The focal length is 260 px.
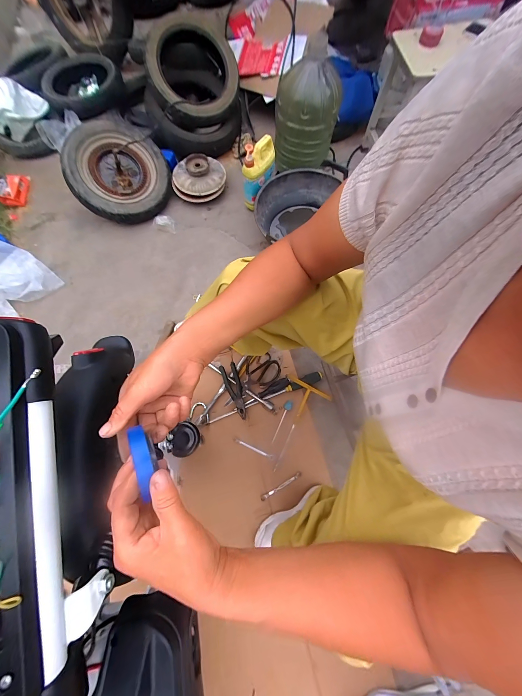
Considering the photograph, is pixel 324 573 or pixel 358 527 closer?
pixel 324 573

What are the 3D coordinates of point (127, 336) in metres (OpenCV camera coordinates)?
(-0.479, -0.042, 0.918)

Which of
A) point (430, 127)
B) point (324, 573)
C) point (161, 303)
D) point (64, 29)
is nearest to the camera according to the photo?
point (430, 127)

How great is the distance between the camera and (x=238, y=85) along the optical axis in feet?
3.66

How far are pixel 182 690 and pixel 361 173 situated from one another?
712mm

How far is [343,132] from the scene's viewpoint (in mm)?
1141

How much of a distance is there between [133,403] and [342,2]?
7.793ft

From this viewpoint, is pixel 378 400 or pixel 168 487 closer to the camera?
pixel 168 487

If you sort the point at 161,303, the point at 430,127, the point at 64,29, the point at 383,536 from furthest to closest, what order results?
1. the point at 64,29
2. the point at 161,303
3. the point at 383,536
4. the point at 430,127

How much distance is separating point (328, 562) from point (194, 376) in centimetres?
24.8

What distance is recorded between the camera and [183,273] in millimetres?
982

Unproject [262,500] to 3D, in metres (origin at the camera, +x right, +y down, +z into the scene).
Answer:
(0.005, 0.452, 0.754)

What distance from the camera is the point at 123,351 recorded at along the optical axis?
52.7 centimetres

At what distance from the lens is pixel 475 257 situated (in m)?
0.17

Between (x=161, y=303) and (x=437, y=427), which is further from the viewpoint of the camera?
(x=161, y=303)

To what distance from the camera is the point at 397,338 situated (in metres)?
0.26

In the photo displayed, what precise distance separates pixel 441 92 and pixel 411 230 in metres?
0.08

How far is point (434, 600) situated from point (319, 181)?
3.716ft

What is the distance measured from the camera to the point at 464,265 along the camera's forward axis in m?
0.18

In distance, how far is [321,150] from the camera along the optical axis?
97.5 centimetres

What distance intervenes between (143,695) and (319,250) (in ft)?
2.09

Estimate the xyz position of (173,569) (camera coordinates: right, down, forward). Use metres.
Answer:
(-0.072, 0.184, 0.212)

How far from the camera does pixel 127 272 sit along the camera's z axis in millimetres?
989
